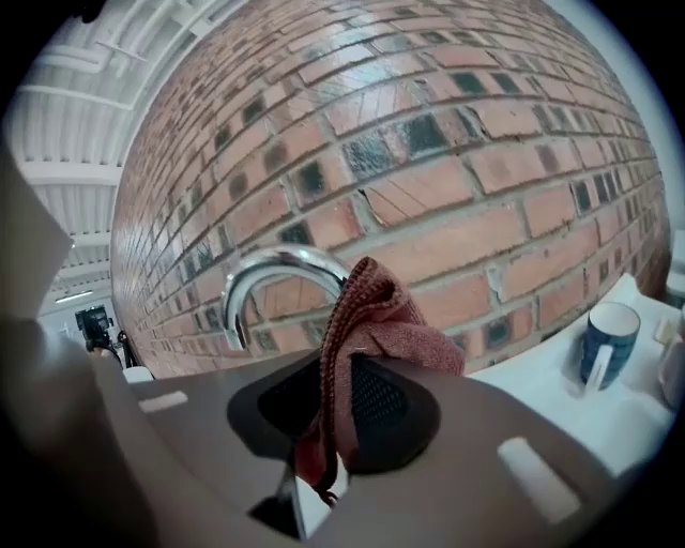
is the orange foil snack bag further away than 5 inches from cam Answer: not in view
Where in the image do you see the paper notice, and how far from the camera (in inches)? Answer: not found
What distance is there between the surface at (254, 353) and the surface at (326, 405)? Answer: 9.2 inches
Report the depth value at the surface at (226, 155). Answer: 8.0 inches
